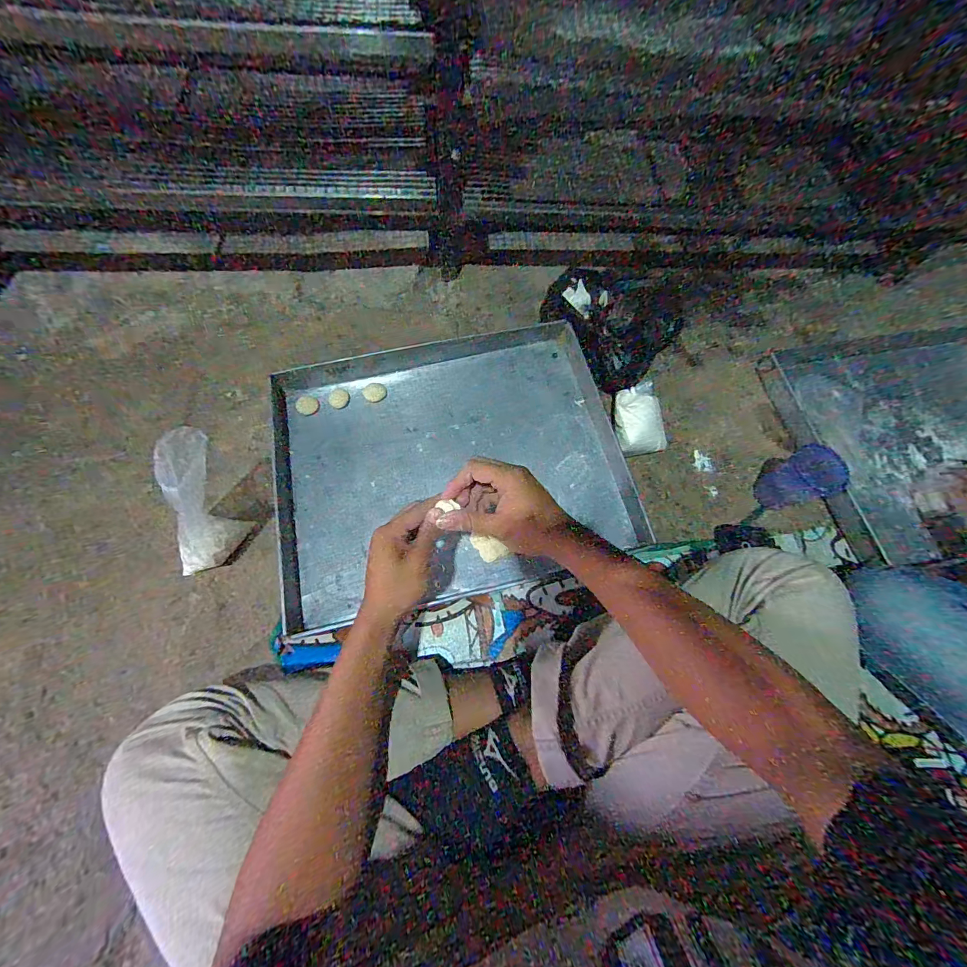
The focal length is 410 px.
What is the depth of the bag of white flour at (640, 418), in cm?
66.7
